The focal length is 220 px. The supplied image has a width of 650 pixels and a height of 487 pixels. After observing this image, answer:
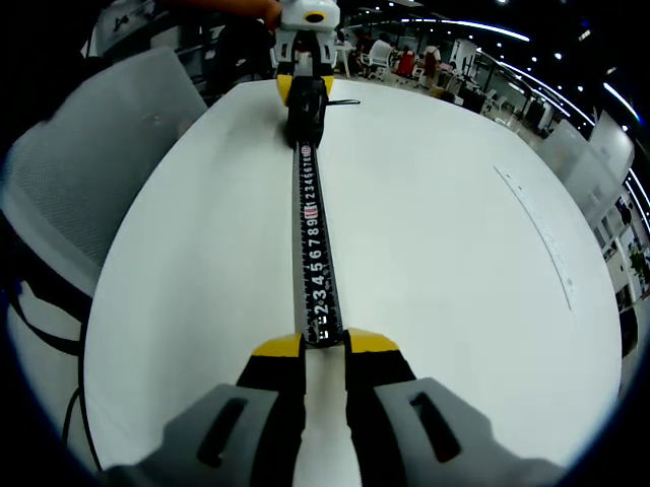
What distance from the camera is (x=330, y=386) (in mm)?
109

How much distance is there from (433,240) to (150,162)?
39.7 cm

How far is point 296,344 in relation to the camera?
0.299ft

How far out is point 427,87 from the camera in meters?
3.131

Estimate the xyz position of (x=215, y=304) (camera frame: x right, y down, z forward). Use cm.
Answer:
(-7.8, 4.3, 13.1)

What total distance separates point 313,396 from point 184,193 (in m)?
0.225

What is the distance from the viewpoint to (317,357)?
11.9cm

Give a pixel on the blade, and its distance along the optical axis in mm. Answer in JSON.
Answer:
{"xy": [312, 255], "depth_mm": 150}

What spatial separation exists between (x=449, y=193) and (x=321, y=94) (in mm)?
196

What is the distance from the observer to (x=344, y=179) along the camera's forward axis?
8.61 inches

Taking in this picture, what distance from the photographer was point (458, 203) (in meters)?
0.218

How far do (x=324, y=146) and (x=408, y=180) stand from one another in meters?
0.114

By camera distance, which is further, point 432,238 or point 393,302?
point 432,238

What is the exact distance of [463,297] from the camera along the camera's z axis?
149mm

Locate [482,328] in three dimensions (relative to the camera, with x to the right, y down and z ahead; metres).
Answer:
(0.128, 0.070, 0.133)

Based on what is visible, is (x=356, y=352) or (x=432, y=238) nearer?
(x=356, y=352)

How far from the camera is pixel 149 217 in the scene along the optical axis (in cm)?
16.9

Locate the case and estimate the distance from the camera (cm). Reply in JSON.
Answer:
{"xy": [307, 107], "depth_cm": 21.3}

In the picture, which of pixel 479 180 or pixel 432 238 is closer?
pixel 432 238
